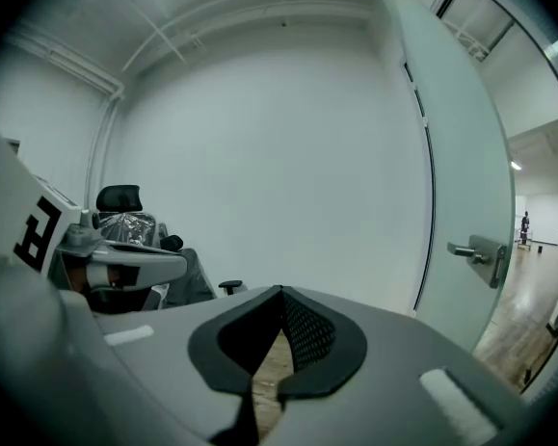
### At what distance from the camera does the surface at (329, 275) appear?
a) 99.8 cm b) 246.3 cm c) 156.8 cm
a

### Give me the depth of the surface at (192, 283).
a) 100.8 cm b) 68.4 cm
a

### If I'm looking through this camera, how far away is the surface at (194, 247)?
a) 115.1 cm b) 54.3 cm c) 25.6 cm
a

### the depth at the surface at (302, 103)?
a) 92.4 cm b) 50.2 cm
a

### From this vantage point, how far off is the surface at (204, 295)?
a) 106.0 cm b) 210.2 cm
a

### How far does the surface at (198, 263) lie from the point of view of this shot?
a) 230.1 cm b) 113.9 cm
b

